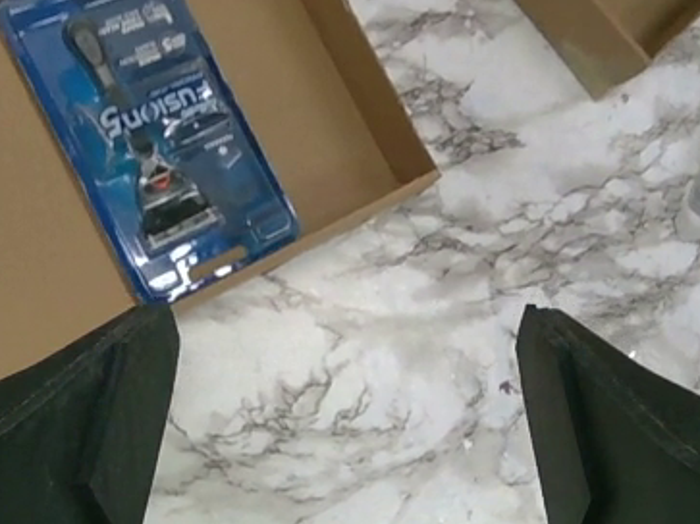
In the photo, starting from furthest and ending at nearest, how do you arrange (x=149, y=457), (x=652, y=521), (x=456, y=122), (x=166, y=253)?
(x=456, y=122), (x=166, y=253), (x=149, y=457), (x=652, y=521)

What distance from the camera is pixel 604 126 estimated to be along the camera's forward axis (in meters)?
0.559

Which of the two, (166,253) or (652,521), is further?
(166,253)

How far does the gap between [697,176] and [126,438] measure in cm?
56.0

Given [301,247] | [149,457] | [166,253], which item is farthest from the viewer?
[166,253]

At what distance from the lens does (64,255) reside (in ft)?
1.211

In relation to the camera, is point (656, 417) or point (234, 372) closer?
point (656, 417)

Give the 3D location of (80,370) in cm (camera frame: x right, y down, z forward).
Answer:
(-3.7, 1.5, 10.7)

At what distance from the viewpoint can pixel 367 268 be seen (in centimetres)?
48.3

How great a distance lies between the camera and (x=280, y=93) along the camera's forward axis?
479 millimetres

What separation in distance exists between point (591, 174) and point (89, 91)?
13.71 inches

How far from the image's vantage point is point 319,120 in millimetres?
483

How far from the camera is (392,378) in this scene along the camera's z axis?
0.478m

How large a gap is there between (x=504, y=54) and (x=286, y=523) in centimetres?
35.0

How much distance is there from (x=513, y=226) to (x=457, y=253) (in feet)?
0.160

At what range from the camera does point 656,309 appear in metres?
0.549

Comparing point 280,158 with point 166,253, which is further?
point 280,158

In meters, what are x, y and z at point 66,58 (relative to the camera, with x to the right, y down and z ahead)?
(-0.163, -0.117, 0.435)

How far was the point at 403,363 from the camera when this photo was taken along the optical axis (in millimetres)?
481

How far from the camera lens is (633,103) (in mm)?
572

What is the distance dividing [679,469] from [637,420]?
0.014m

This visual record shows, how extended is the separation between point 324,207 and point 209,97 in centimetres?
9.7

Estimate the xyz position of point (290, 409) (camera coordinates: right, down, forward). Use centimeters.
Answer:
(-3.5, 8.7, 45.5)
